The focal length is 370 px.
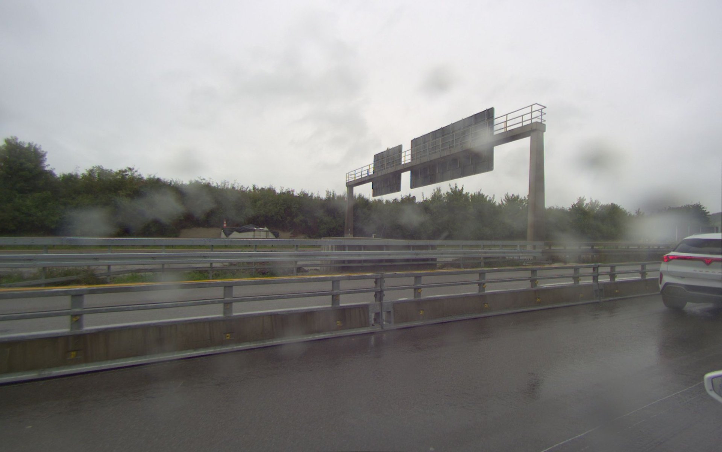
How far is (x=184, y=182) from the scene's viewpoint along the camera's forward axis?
35.5 metres

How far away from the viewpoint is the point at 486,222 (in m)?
52.4

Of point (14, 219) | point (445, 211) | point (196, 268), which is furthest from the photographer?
point (445, 211)

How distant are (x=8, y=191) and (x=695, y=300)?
3992 centimetres

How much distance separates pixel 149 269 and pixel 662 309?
41.1 feet

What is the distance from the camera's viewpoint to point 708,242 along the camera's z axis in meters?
6.39

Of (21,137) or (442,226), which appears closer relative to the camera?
(21,137)

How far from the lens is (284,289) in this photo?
27.5 feet

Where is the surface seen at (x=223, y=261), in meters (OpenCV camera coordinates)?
(-4.49, 1.00, 11.83)

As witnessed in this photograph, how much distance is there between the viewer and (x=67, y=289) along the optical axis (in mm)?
8058

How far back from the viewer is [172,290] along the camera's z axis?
10.7 meters

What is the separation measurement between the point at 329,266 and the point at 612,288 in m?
8.73

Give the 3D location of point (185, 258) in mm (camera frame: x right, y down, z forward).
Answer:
(-5279, 842, 10942)

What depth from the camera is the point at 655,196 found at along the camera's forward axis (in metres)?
7.19

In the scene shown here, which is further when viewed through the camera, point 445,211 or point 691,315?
point 445,211

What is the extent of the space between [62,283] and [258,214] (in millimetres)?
30229

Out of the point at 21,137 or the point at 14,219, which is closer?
the point at 14,219

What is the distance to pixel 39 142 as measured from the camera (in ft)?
101

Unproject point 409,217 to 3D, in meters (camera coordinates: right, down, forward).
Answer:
(5.70, -1.27, 46.05)

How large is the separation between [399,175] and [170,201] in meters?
21.5

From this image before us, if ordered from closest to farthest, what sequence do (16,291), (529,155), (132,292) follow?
(16,291) < (132,292) < (529,155)

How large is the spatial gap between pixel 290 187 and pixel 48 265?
3161 cm

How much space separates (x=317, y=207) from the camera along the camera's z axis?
4177 centimetres
